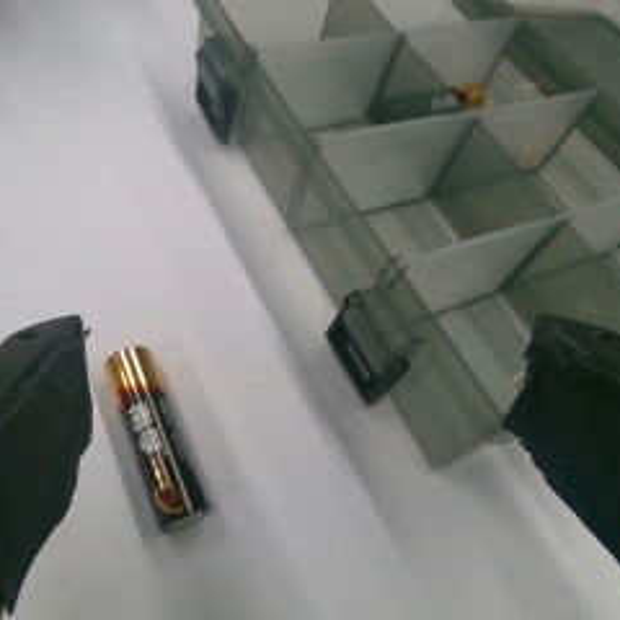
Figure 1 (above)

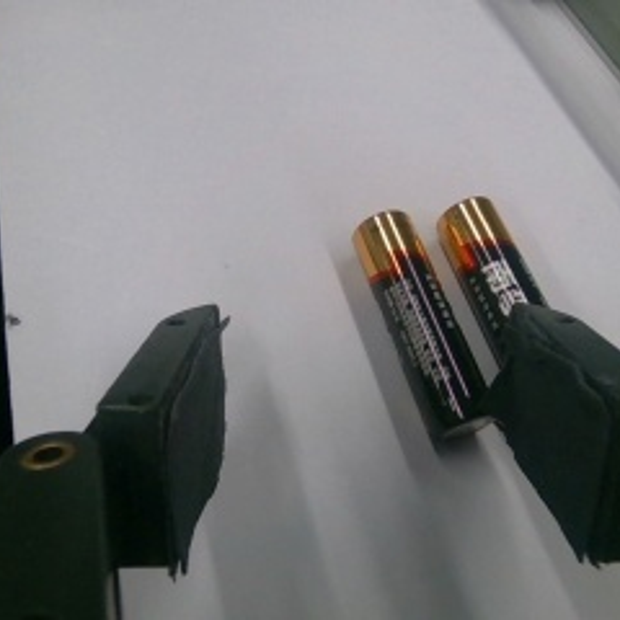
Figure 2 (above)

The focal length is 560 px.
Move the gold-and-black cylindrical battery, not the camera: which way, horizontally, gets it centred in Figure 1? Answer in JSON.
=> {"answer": "right"}
